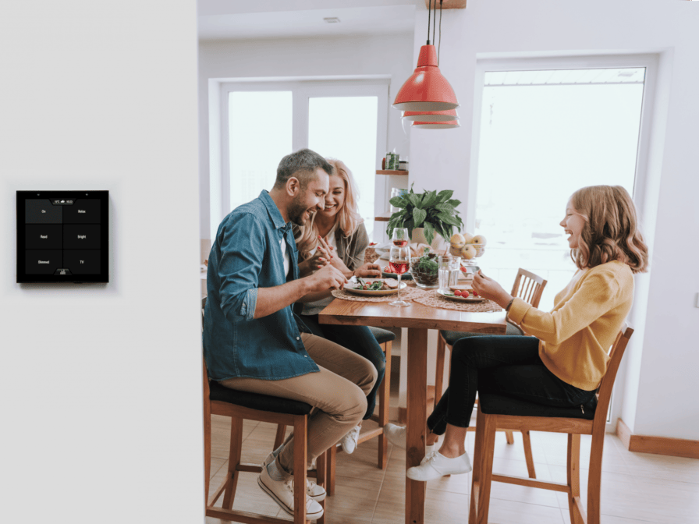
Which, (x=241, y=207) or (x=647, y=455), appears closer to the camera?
(x=241, y=207)

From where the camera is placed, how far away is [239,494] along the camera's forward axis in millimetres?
2088

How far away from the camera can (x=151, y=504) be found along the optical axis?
19.3 inches

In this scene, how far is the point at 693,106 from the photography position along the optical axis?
98.0 inches

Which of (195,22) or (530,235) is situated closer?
(195,22)

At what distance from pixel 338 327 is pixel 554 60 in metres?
1.93

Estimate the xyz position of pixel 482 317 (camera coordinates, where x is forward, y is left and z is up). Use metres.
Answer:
(1.52, -0.41, -0.17)

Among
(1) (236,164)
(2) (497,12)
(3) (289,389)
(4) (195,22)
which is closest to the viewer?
(4) (195,22)

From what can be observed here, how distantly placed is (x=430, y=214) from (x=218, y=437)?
1.64m

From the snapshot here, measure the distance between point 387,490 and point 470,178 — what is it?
180 centimetres

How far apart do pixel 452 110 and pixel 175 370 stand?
7.12 feet

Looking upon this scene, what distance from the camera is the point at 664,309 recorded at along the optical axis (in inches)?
103

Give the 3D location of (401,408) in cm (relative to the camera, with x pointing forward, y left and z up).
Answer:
(292, -31, -87)

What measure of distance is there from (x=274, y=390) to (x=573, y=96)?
8.08 ft

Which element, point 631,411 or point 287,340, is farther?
point 631,411

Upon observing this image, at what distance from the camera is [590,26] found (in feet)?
8.41

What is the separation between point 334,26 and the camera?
3438 millimetres

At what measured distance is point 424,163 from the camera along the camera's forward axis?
2.83 m

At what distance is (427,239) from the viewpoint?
8.31 ft

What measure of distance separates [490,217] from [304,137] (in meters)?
1.77

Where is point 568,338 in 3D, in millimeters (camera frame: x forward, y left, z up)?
(1603, -705, -246)

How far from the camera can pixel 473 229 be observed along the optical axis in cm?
306

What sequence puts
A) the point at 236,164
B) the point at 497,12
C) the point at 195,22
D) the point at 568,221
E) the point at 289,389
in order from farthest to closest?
1. the point at 236,164
2. the point at 497,12
3. the point at 568,221
4. the point at 289,389
5. the point at 195,22
